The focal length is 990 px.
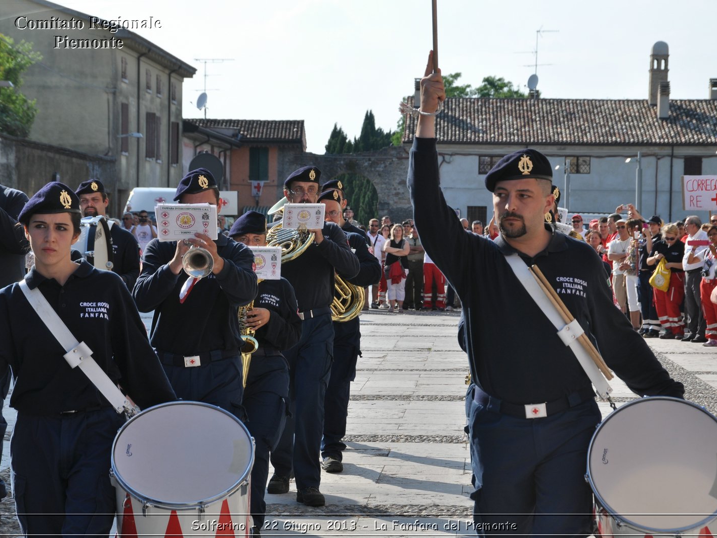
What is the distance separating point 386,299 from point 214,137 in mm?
32005

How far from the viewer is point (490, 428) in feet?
12.8

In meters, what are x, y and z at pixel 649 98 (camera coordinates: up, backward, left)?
(10.06, -58.44, -17.20)

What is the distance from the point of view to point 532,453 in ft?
12.6

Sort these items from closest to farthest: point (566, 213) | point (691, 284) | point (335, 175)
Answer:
point (566, 213), point (691, 284), point (335, 175)

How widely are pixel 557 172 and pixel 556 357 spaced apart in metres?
52.7

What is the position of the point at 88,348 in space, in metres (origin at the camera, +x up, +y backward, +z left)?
(-0.32, -3.95, 1.08)

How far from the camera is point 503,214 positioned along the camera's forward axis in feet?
13.1

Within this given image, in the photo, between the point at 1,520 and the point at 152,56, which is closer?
the point at 1,520

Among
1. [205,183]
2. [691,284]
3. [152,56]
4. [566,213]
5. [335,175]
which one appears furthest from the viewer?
[335,175]

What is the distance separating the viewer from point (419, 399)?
10.3m

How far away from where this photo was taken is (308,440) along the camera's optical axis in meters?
6.43

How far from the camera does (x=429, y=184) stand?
389 cm

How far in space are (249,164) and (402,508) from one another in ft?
185

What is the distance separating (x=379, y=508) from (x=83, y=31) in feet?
124

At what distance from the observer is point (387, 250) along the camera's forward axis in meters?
22.1

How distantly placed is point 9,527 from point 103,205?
3.15 m

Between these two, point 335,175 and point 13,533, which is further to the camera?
point 335,175

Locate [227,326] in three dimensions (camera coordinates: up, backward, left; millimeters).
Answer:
(-303, -5243, 695)

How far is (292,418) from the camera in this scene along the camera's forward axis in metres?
6.99

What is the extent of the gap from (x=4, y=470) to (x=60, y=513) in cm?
339

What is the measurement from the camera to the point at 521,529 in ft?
12.8

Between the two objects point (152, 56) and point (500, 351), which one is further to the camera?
point (152, 56)
